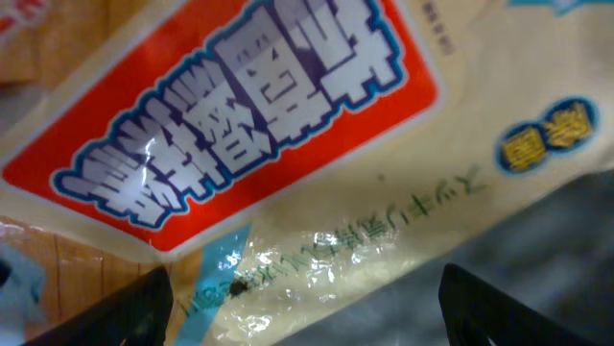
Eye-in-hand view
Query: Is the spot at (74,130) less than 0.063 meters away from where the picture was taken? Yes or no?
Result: no
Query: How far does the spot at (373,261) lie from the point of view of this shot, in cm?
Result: 10.1
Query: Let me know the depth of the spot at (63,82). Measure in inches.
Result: 3.0
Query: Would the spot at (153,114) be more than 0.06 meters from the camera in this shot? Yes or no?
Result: yes
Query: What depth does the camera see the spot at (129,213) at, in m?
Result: 0.091
